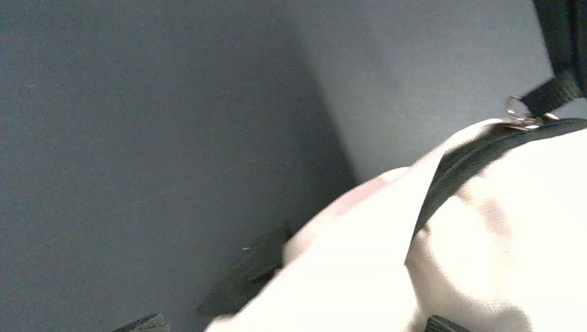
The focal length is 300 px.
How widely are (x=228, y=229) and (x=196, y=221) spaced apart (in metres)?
0.02

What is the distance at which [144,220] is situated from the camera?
212 millimetres

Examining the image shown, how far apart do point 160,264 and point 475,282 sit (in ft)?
0.62

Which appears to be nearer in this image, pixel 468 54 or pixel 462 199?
pixel 462 199

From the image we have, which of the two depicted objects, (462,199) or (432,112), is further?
(432,112)

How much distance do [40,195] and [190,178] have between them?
0.11 metres

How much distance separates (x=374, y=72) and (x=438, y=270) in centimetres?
16.5

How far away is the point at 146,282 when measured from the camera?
20.3cm

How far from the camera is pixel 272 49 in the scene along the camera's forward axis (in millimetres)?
234

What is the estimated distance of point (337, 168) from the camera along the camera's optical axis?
0.698 ft

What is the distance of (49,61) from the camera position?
0.795 feet

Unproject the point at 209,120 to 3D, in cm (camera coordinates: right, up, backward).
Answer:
(-6.5, 3.6, -22.5)

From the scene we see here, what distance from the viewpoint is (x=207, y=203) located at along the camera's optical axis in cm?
21.2

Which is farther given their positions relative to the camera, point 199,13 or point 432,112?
point 199,13

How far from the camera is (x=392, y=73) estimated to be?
22.6 cm

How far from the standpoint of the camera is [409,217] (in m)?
0.10

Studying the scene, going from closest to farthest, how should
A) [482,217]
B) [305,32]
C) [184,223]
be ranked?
1. [482,217]
2. [184,223]
3. [305,32]

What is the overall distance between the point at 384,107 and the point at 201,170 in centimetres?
14.1

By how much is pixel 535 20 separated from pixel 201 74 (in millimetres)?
261

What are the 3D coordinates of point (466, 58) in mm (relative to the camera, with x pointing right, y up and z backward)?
(129, 83, -225)

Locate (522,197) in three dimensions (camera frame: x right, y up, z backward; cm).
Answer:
(7.5, -1.0, -9.9)

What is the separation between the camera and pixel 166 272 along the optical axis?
0.20m

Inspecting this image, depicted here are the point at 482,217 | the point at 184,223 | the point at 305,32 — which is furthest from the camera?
the point at 305,32
